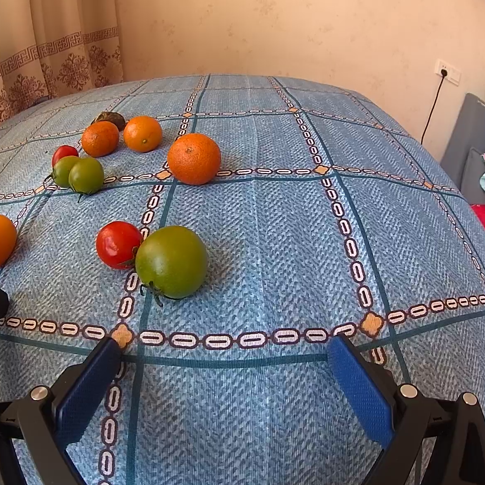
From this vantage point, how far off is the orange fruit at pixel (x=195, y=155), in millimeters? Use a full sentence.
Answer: The orange fruit at pixel (x=195, y=155) sits 159 millimeters from the camera.
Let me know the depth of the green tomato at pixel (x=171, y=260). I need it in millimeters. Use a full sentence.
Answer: The distance between the lens and the green tomato at pixel (x=171, y=260) is 107 millimeters.
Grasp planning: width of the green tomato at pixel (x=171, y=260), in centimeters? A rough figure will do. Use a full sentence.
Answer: To grasp the green tomato at pixel (x=171, y=260), the gripper must open about 3 centimeters.
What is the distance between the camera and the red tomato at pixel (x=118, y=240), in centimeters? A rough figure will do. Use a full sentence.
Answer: The red tomato at pixel (x=118, y=240) has a depth from the camera of 12 centimeters.
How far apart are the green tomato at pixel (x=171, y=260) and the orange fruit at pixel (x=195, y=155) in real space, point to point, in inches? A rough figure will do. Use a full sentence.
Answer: A string stretched from the green tomato at pixel (x=171, y=260) to the orange fruit at pixel (x=195, y=155) would measure 3 inches.
